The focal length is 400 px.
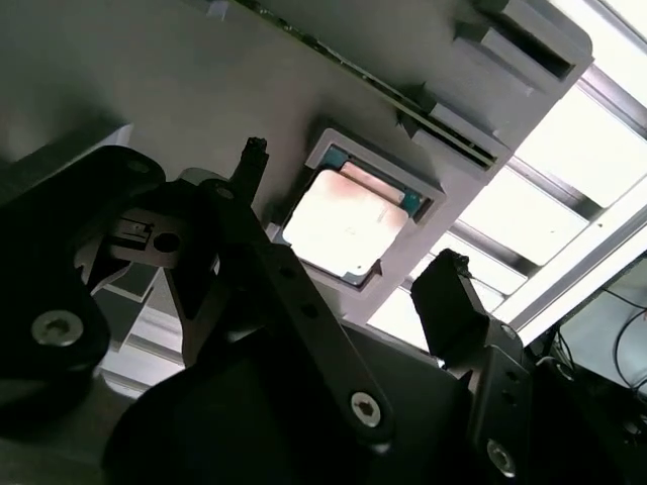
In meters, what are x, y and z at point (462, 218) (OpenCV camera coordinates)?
(0.067, -0.010, 0.191)

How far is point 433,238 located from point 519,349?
8.4 cm

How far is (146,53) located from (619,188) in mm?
209

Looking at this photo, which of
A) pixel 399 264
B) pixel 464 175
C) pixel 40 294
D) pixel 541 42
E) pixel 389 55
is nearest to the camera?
pixel 40 294

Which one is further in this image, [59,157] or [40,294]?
[59,157]

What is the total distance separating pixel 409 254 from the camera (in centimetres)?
19.2

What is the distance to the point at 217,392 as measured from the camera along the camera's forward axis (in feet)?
0.21

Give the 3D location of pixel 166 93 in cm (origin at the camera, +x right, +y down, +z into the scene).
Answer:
(-6.0, -5.7, 15.4)

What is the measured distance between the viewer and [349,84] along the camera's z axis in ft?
0.50

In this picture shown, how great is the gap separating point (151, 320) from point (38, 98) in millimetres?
126

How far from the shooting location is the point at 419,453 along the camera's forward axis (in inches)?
2.58

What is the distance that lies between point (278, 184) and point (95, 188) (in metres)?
0.09

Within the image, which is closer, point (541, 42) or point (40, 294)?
point (40, 294)

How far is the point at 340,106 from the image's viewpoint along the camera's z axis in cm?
15.6

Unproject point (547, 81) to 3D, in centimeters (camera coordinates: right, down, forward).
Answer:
(7.3, -5.2, 12.9)

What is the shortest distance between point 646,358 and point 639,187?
1.46m

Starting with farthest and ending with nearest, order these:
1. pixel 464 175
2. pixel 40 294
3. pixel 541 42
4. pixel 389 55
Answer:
1. pixel 464 175
2. pixel 389 55
3. pixel 541 42
4. pixel 40 294

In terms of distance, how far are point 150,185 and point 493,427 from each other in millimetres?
89

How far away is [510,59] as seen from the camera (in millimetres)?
126

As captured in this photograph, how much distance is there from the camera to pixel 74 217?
0.08 m

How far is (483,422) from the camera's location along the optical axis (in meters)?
0.07

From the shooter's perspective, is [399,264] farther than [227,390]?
Yes

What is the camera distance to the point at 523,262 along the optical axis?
0.678ft
